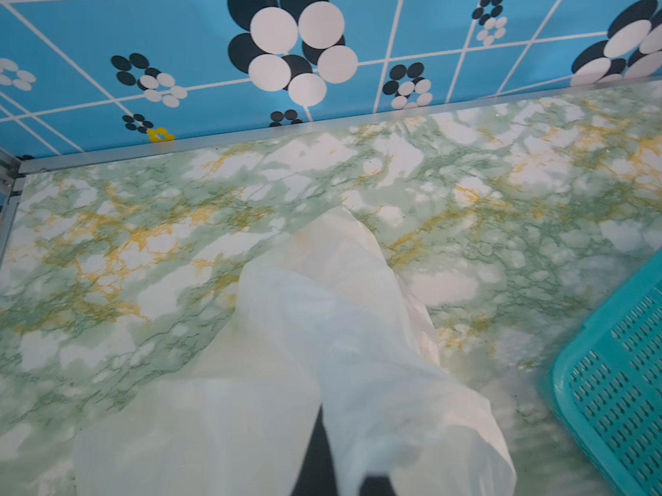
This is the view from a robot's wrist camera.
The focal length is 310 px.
**Question:** Which is the more distant of the spot at pixel [44, 408] and the spot at pixel [621, 81]?
**Answer:** the spot at pixel [621, 81]

**Question:** distance the spot at pixel [276, 112] and the spot at pixel [612, 191]
**Answer:** 0.479 m

**Question:** dist the spot at pixel [425, 214] to the spot at pixel [142, 106]?
**Answer:** 0.411 m

**Question:** If I'm looking through this camera, how far away is the spot at pixel [612, 191]?
**Answer:** 0.400 m

**Question:** Let me know the depth of the spot at pixel [425, 214].
**Answer:** 0.406 m

**Question:** the depth at the spot at pixel [142, 106]?
**Answer:** 0.426 m

**Question:** How much distance separates the camera from the spot at pixel [59, 311]?
**Answer:** 0.394 m

